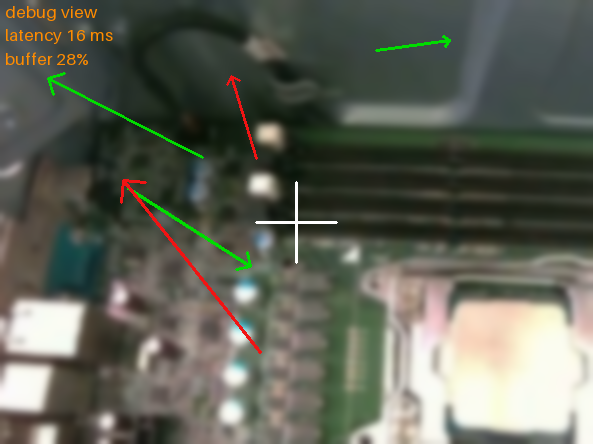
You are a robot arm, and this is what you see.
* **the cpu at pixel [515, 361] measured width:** 4.8 centimetres.
